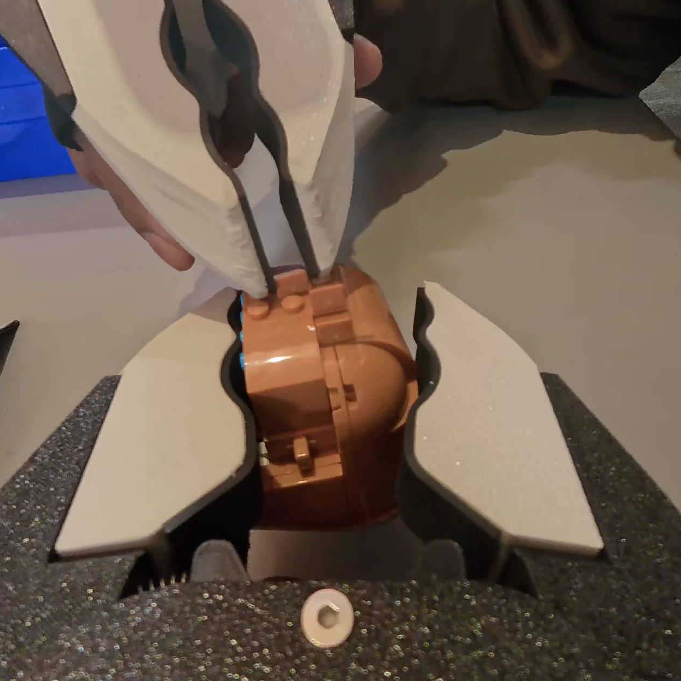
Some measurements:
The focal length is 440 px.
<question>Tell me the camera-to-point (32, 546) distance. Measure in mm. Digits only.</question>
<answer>61</answer>
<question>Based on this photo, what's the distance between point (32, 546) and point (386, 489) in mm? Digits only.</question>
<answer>67</answer>
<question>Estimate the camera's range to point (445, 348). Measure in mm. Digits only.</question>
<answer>99</answer>
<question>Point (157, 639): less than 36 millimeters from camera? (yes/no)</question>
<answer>No</answer>
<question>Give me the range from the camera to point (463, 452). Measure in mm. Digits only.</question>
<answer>76</answer>
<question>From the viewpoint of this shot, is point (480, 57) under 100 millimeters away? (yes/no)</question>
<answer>No</answer>
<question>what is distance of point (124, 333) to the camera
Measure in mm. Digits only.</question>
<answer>244</answer>
